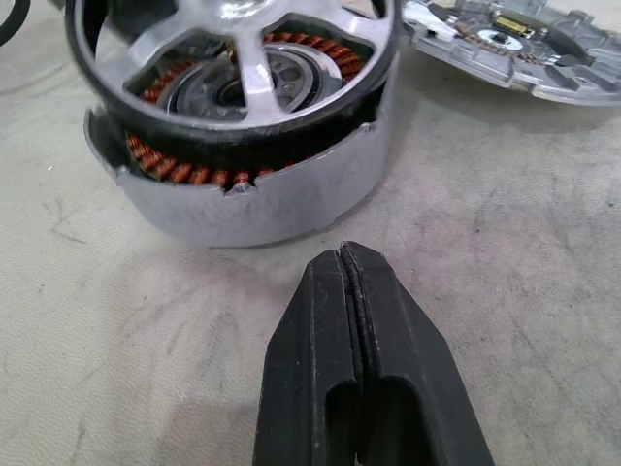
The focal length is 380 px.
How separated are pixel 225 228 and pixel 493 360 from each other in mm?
66

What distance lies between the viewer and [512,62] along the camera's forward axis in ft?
0.40

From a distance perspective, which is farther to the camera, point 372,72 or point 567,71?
point 567,71

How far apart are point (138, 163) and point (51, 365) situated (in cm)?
5.0

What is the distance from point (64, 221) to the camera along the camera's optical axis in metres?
0.12

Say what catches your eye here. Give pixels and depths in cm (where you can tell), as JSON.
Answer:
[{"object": "motor housing", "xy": [262, 200], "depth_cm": 8.4}, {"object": "spoked rotor", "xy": [234, 57]}]

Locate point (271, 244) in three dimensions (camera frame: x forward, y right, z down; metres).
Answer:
(0.105, -0.010, 0.003)

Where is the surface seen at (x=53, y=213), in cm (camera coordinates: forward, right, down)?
(11.7, -7.8, -0.6)

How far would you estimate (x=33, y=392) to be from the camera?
0.273ft

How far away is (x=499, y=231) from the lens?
0.10 metres

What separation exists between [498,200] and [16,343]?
0.419 ft

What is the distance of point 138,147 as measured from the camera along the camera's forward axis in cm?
9.1

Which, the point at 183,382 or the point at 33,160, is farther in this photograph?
the point at 33,160

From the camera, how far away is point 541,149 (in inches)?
4.54

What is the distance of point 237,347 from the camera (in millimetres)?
86

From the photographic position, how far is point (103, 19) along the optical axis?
0.333 ft

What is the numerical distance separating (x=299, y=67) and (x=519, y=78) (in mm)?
69
